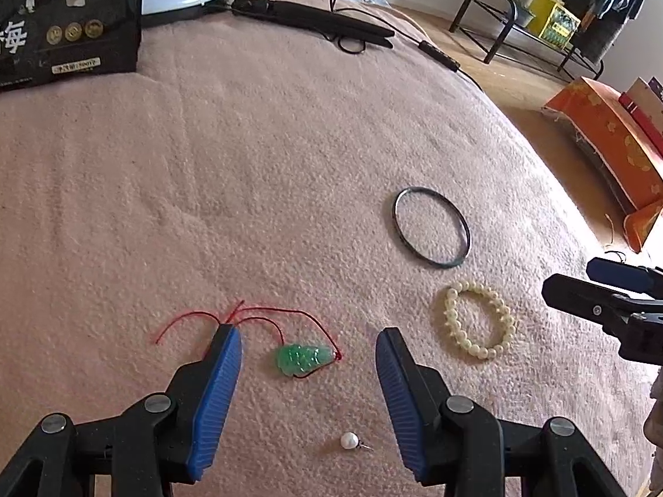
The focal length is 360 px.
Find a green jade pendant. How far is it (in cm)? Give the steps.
Position in the image: (302, 358)
Edges: (275, 359), (332, 363)
Size in pixels = sqrt((332 - 275)**2 + (363 - 359)**2) = 57 px
Physical size ~ 3.0 cm
Depth = focal length * physical size / size in pixels = 360 * 3.0 / 57 = 18.9 cm
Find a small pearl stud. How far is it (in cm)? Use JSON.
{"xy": [350, 440], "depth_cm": 16.0}
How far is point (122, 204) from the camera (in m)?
0.201
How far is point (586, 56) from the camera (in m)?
1.618
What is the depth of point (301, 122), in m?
0.284
